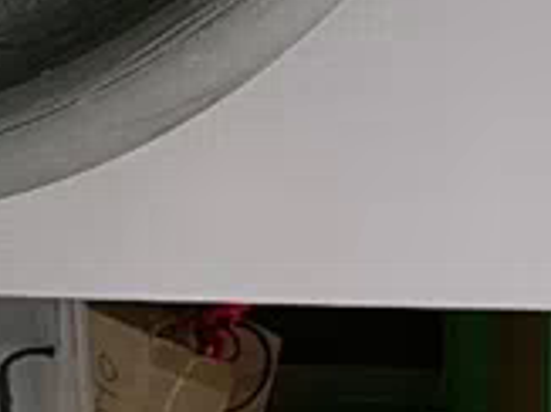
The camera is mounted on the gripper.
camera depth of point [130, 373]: 80.2 centimetres
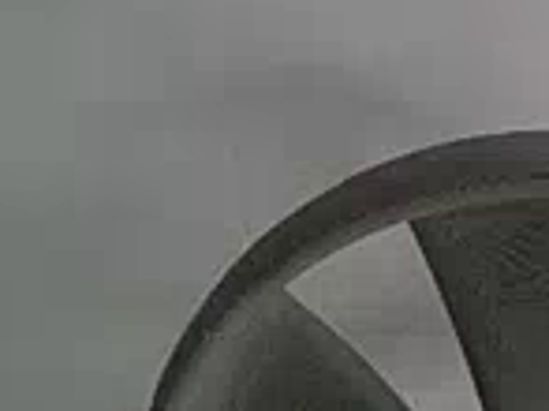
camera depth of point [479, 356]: 25.7 centimetres
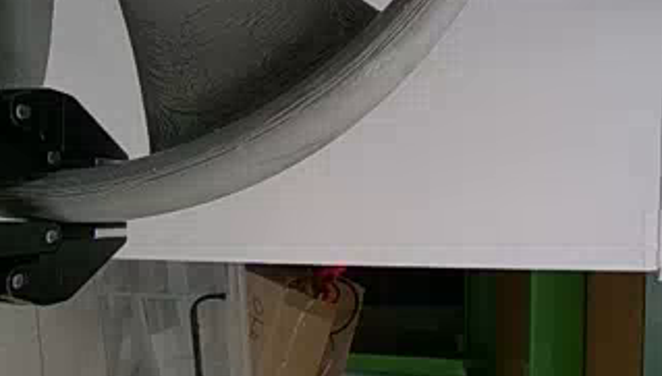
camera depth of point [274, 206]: 44.4 centimetres
